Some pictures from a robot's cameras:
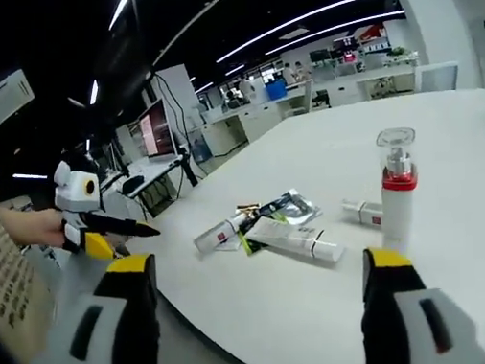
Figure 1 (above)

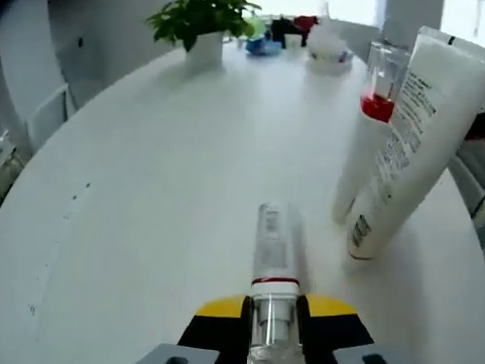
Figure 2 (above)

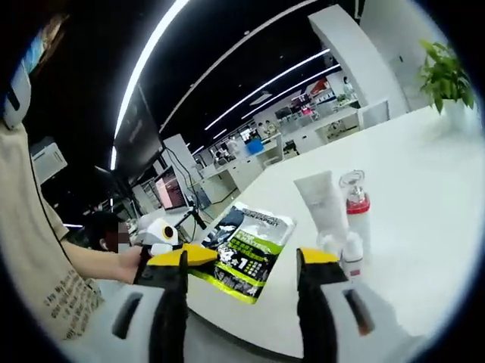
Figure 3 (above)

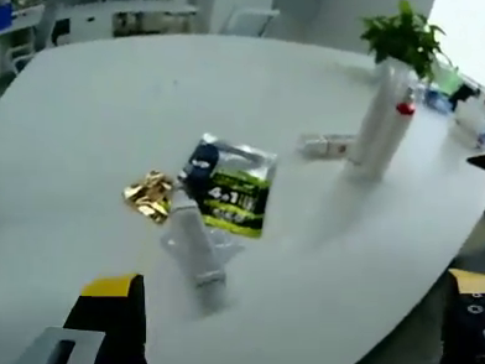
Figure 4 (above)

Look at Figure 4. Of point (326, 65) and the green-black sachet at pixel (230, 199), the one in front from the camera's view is the green-black sachet at pixel (230, 199).
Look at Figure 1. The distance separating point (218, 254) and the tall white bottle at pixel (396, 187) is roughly thirteen inches.
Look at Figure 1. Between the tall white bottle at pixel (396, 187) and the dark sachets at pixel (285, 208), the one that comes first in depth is the tall white bottle.
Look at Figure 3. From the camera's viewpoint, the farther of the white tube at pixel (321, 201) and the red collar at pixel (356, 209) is the white tube.
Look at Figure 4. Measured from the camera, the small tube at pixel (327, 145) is sixteen inches away.
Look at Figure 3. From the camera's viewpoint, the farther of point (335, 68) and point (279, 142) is point (335, 68).
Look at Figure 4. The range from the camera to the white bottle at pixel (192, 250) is nine inches.
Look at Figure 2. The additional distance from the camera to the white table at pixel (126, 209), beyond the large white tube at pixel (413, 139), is seven inches.
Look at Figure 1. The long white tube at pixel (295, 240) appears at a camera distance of eleven inches.
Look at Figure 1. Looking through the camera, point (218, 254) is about fifteen inches away.
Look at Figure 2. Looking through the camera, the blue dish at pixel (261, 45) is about twenty-nine inches away.
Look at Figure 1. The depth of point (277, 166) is twenty-five inches.
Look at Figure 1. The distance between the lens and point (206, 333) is nine inches.
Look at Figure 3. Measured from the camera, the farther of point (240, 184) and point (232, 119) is point (232, 119).
